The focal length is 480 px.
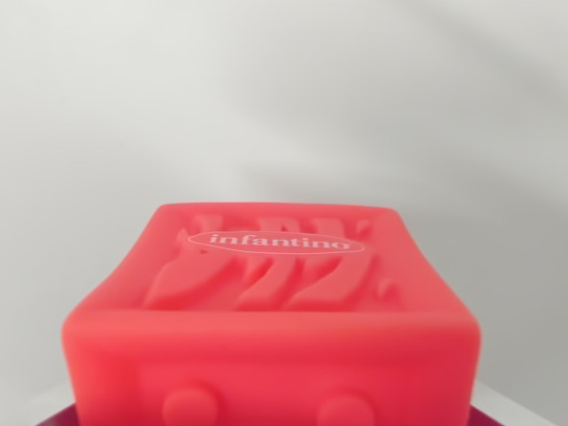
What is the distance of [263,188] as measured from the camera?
0.543 ft

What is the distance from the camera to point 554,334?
0.589ft

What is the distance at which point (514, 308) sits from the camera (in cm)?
17.7

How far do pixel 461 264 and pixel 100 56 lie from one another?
0.140 meters

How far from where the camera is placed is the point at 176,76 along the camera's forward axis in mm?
156

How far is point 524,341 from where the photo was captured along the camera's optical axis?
0.591ft

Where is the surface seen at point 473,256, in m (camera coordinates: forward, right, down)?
(0.172, 0.067, 0.015)

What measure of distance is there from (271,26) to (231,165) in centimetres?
4.6

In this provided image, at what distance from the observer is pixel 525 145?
6.34 inches

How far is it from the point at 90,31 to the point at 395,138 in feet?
0.338

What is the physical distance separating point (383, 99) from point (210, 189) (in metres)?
0.065

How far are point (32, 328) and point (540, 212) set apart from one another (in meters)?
0.186

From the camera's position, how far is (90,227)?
0.555 feet

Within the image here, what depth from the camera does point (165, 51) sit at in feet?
0.504

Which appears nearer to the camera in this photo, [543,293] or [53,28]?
[53,28]

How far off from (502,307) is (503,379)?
3.0cm

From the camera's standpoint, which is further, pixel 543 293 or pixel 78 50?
pixel 543 293

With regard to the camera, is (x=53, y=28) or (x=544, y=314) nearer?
(x=53, y=28)

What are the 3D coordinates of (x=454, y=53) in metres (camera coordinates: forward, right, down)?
(0.154, 0.054, -0.050)

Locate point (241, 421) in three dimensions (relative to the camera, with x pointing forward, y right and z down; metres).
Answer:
(0.074, -0.006, 0.032)

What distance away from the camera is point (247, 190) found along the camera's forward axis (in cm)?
16.6
